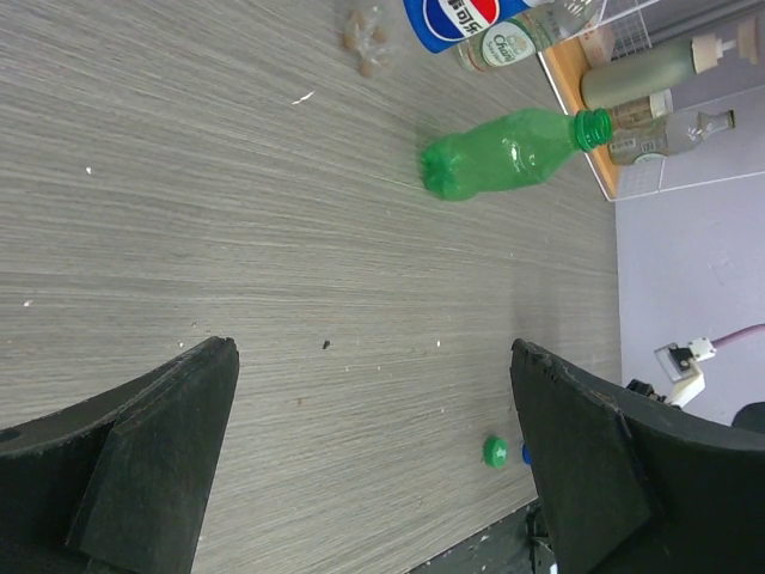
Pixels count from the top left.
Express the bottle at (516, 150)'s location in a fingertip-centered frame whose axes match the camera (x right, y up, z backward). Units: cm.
[10.8, 12.8, -21.8]
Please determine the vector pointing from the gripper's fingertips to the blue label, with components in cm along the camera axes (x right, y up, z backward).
[4.4, 20.1, -17.1]
